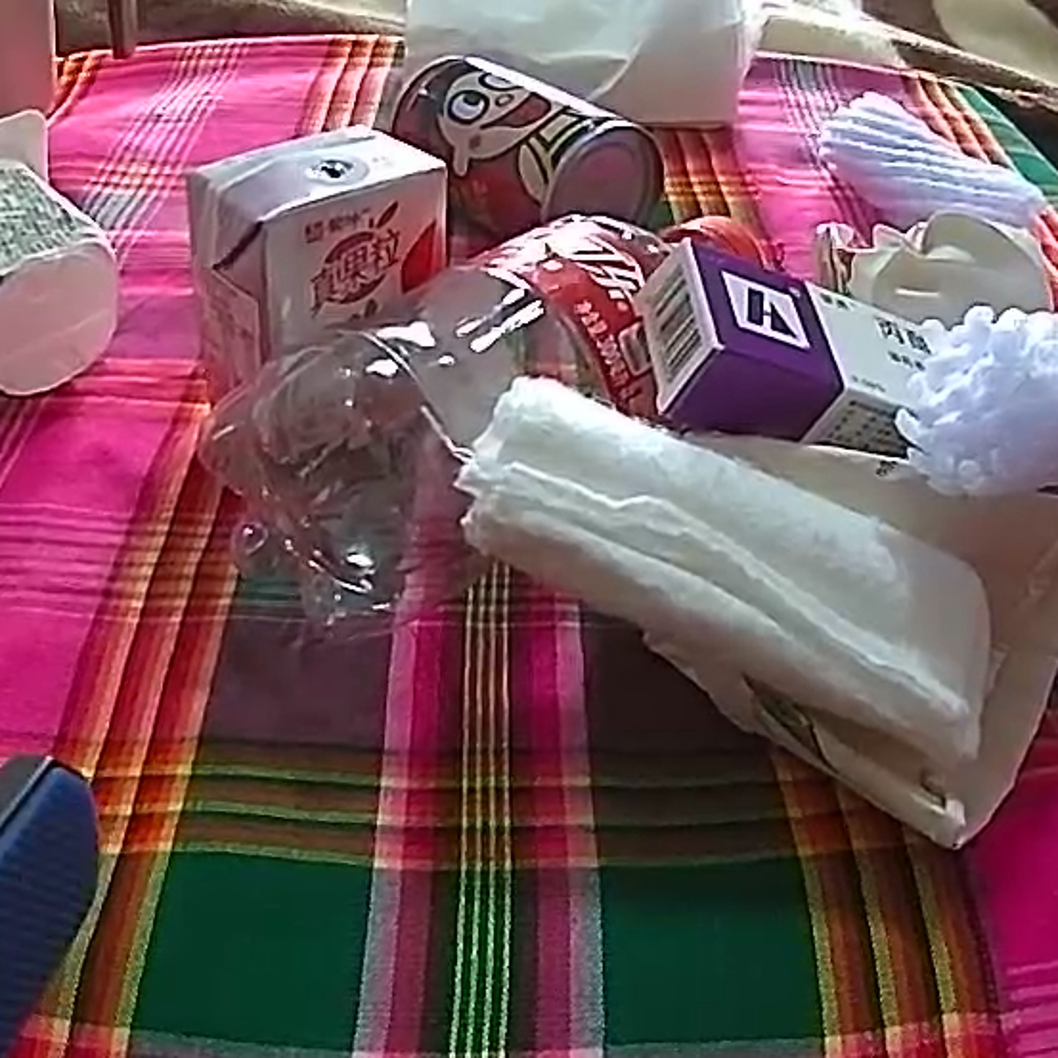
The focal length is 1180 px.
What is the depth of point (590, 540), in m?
0.189
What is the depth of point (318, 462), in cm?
21.8
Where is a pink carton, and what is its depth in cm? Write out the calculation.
Location: (314, 255)
Endpoints: (193, 287), (445, 214)
Apparent span = √((445 − 193)² + (287 − 214)²) = 262 px
Real span ≈ 6.0 cm
Distance from the camera = focal length × real span / apparent span = 1180 × 6.0 / 262 = 27.0 cm
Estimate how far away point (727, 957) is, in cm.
18.2
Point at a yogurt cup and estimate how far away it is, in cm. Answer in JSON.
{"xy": [8, 264], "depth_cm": 27.0}
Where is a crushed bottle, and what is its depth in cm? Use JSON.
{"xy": [372, 427], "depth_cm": 21.9}
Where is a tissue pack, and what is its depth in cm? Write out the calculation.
Location: (582, 25)
Endpoints: (405, 18), (756, 45)
Apparent span = √((756 − 405)² + (45 − 18)²) = 352 px
Real span ≈ 13.4 cm
Distance from the camera = focal length × real span / apparent span = 1180 × 13.4 / 352 = 44.9 cm
